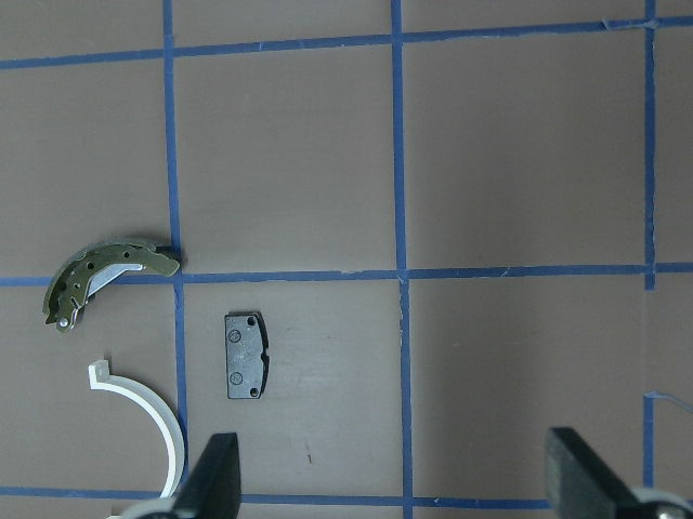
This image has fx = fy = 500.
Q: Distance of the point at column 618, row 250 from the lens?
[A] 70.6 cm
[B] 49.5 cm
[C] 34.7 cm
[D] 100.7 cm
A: B
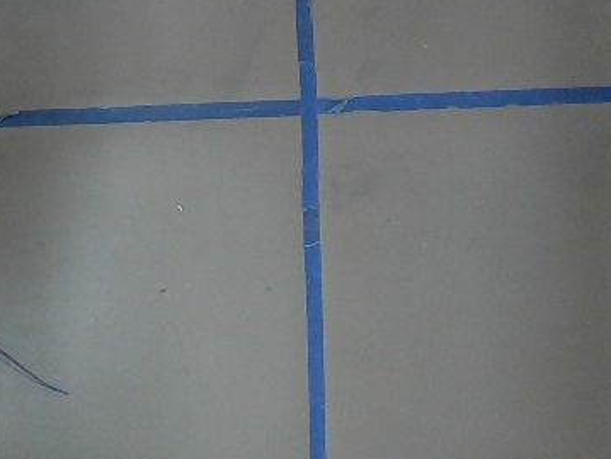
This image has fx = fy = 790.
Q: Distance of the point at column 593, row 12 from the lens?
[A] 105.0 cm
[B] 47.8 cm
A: B
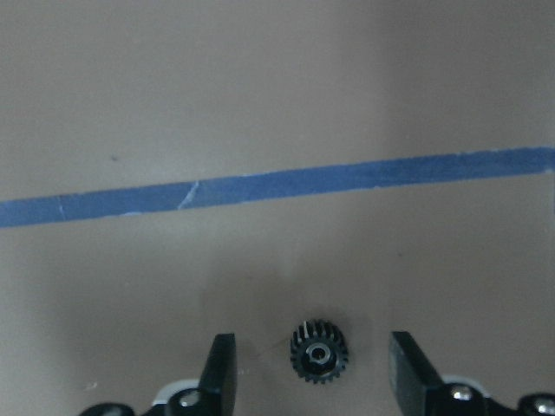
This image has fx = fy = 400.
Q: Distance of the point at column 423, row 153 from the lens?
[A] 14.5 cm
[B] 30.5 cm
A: A
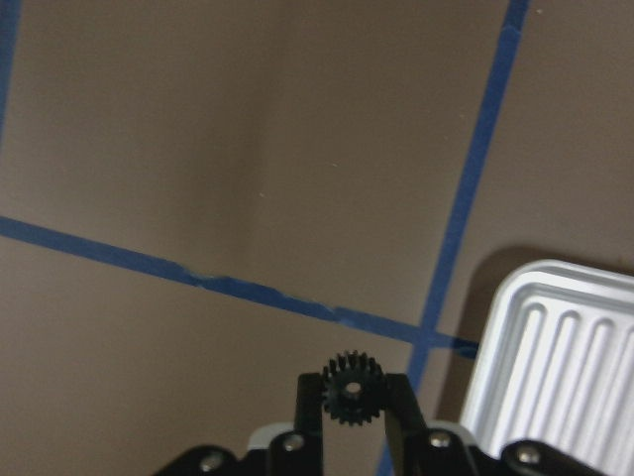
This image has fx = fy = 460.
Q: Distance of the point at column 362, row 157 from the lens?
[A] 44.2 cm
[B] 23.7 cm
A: B
